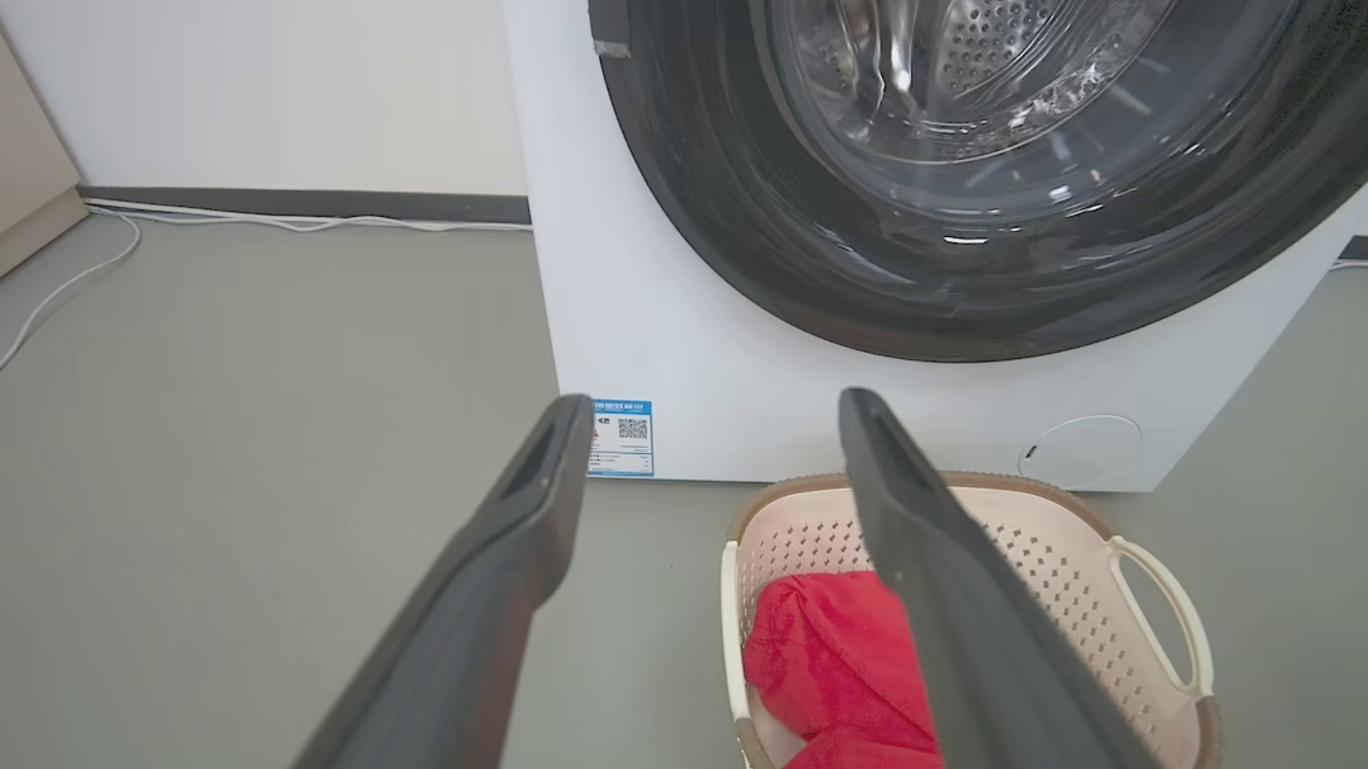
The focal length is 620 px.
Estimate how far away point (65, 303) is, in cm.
90.6
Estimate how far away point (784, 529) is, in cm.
54.1
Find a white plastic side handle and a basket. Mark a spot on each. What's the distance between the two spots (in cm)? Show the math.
White plastic side handle: pixel (730, 553), depth ≈ 44.8 cm
Basket: pixel (797, 534), depth ≈ 54.8 cm
Gap in the image plane ≈ 6.2 cm
Depth gap = 54.8 − 44.8 = 10.0 cm
Straight-line distance = √(gap in the image plane² + depth gap²) = √(6.2² + 10.0²) = 11.8 cm
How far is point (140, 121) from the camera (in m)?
1.045
